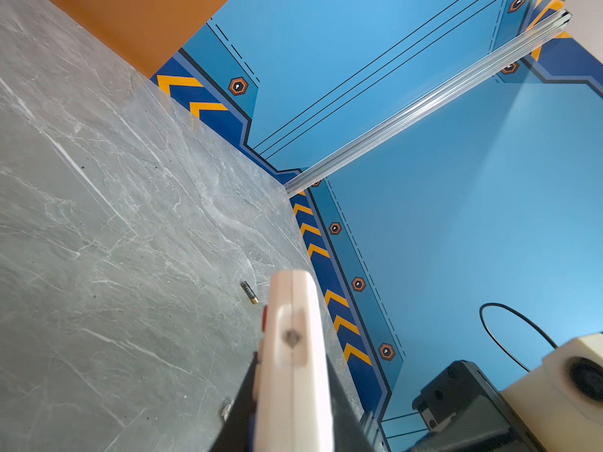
<question>Note to self: check how much farther the surface at (569, 163) is from the camera than the surface at (72, 280).
(A) 0.462 m
(B) 0.244 m</question>
<answer>(A)</answer>
<question>How much greater is the camera distance to the surface at (370, 411) than to the surface at (579, 279)?
(A) 0.257 m
(B) 0.061 m
(C) 0.125 m
(D) 0.528 m</question>
<answer>(C)</answer>
<question>i need the depth for the surface at (49, 83)
(A) 0.281 m
(B) 0.467 m
(C) 0.777 m</question>
<answer>(A)</answer>
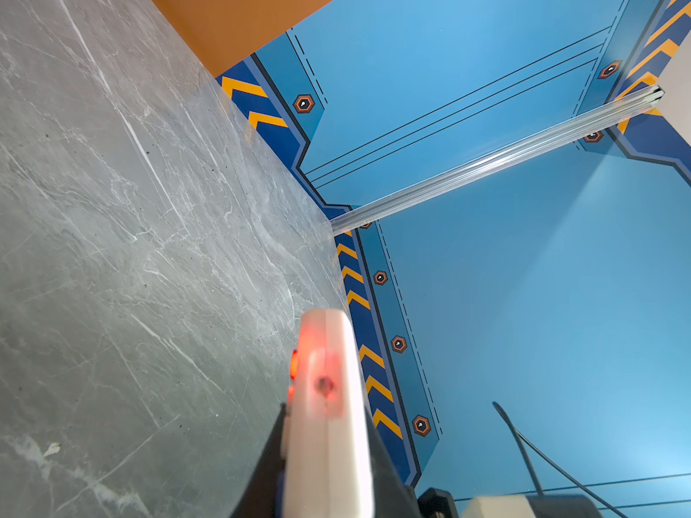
<question>Note to self: check how much farther the surface at (638, 317) is from the camera than the surface at (175, 432).
(A) 0.813 m
(B) 0.278 m
(C) 0.476 m
(D) 1.389 m</question>
<answer>(C)</answer>
<question>How much greater is the camera distance to the surface at (559, 201) than to the surface at (199, 263)?
(A) 1.116 m
(B) 5.091 m
(C) 0.523 m
(D) 2.384 m</question>
<answer>(C)</answer>
<question>i need the depth for the surface at (402, 245)
(A) 1.653 m
(B) 0.959 m</question>
<answer>(B)</answer>
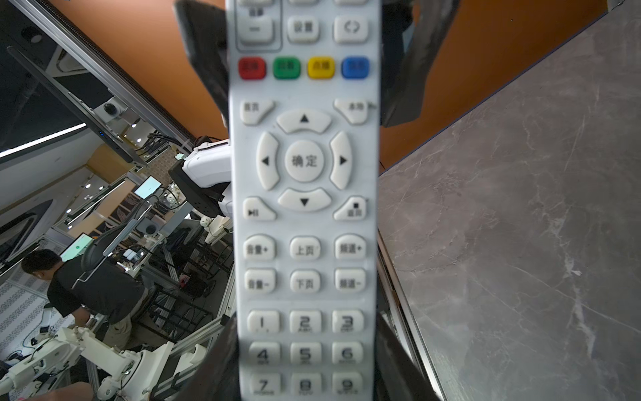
<question>Note to self: check how much farther the surface at (497, 80) is from the camera than the surface at (219, 66).
(A) 1.675 m
(B) 0.935 m
(C) 0.292 m
(D) 0.522 m</question>
<answer>(D)</answer>
<question>How much greater is the camera distance to the surface at (451, 275) than to the surface at (273, 87)?
(A) 0.140 m
(B) 0.283 m
(C) 0.572 m</question>
<answer>(B)</answer>
<question>i need the depth for the surface at (525, 125)
(A) 0.434 m
(B) 0.780 m
(C) 0.242 m
(D) 1.401 m</question>
<answer>(A)</answer>
